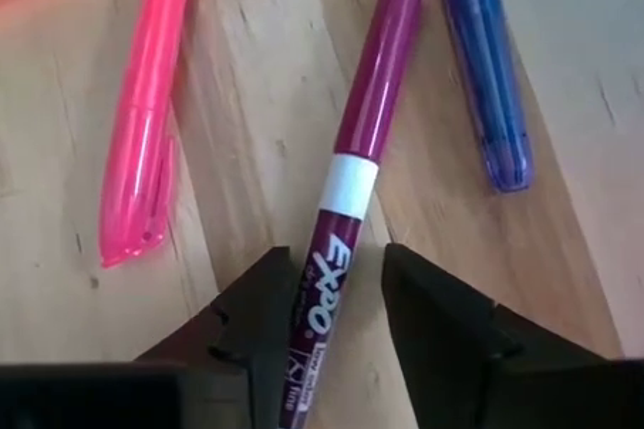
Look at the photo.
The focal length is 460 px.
Q1. How far do the arm's fingertips sit from the pink marker at pixel column 141, row 114? (Unit: mm)
A1. 57 mm

